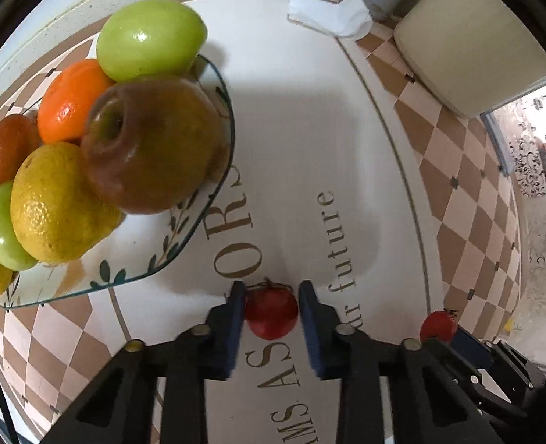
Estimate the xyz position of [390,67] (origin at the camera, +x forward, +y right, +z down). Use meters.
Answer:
(0.174, 0.124, -0.164)

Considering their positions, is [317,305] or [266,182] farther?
[266,182]

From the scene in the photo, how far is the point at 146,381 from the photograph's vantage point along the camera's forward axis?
5.4cm

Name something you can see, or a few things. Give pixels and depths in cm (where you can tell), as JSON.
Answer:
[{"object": "crumpled white tissue", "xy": [331, 11]}, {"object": "brownish apple", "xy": [151, 143], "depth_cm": 6.5}, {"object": "yellow citrus", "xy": [55, 205]}, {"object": "cream container", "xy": [467, 39]}, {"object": "orange", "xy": [70, 99]}, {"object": "glass tray", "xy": [180, 242]}]

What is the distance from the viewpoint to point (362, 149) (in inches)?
6.05

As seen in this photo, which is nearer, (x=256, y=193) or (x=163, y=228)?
(x=163, y=228)

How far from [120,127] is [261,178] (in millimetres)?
89

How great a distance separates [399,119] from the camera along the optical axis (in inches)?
6.50

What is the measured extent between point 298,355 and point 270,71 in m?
0.208

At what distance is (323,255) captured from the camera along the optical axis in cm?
14.1

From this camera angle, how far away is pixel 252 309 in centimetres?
11.4

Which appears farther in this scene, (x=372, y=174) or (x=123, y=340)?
(x=372, y=174)

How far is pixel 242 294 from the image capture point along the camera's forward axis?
0.109 meters

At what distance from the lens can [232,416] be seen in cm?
11.9

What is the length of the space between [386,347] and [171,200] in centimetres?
10.6

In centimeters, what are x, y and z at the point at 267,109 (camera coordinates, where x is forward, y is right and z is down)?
(14.4, -0.4, -7.8)

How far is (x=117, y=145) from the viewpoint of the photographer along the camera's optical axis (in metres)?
0.061

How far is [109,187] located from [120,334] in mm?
108
